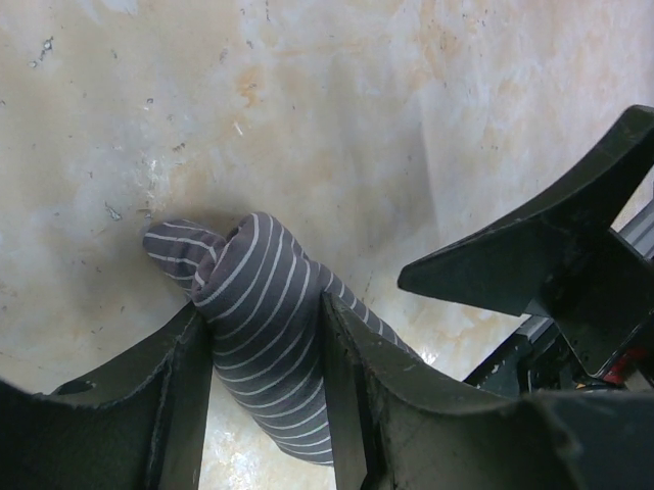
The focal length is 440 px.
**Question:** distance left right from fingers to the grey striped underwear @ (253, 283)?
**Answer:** left by 3 mm

